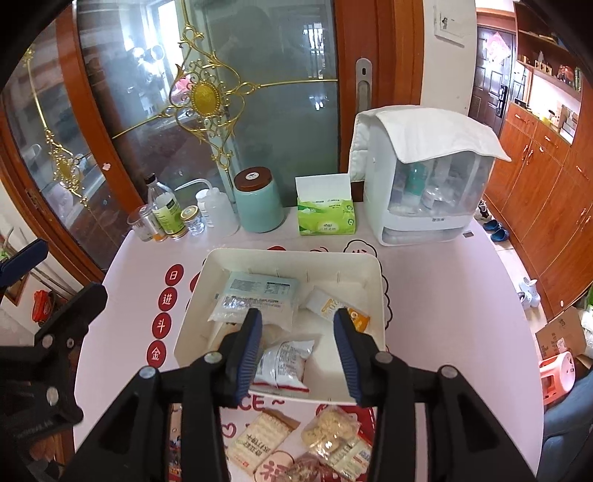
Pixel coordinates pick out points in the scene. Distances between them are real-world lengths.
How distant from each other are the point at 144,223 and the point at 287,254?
440 millimetres

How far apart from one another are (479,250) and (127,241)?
1053mm

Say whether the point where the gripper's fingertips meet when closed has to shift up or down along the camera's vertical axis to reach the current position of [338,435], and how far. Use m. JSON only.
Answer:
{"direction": "down", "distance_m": 0.226}

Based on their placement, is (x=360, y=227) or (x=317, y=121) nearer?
(x=317, y=121)

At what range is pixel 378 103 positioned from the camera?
15.52 inches

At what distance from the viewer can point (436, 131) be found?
0.902ft

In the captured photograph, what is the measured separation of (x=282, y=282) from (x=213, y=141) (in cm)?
37.2

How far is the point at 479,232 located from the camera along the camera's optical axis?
1.596 feet

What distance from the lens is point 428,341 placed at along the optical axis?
0.346 metres

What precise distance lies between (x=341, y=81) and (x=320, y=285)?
0.432 meters

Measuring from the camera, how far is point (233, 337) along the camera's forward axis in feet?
0.303

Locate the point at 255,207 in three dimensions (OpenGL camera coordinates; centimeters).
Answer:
(-9.2, 10.6, -48.7)

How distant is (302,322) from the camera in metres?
0.399

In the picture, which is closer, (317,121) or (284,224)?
(317,121)

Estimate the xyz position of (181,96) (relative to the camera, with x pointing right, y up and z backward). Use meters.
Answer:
(-0.258, 0.354, -0.364)

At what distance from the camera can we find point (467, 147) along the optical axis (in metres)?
0.269

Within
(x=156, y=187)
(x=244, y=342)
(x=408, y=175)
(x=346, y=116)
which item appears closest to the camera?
(x=244, y=342)

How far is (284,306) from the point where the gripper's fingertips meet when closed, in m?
0.248

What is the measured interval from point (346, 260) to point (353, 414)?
0.868 feet

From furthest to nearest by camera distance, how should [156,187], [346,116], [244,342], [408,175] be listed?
[156,187], [346,116], [408,175], [244,342]

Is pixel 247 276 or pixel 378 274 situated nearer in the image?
pixel 378 274

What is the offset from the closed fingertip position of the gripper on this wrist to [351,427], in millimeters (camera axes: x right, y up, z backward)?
(77, -214, -124)

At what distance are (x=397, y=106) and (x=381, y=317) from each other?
352 mm

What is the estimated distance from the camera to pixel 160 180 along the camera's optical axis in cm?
53.2

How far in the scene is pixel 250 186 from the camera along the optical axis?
46.0 centimetres

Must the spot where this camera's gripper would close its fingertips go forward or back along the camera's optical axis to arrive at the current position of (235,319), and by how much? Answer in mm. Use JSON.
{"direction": "forward", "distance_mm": 228}

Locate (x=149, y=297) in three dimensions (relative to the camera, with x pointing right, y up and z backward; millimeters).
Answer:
(-361, -102, -460)
